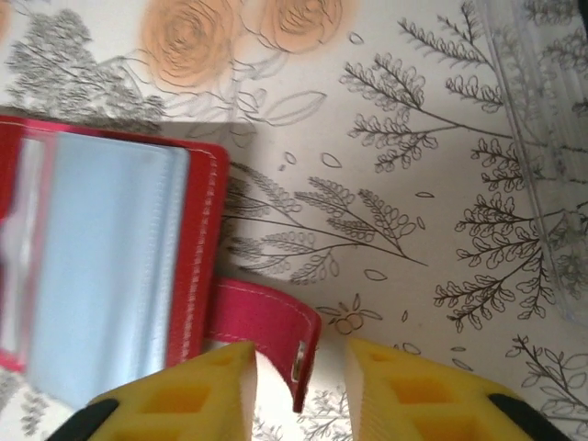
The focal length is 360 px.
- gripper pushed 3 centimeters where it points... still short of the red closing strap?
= No
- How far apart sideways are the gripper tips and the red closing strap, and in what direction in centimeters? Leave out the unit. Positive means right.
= -0.9
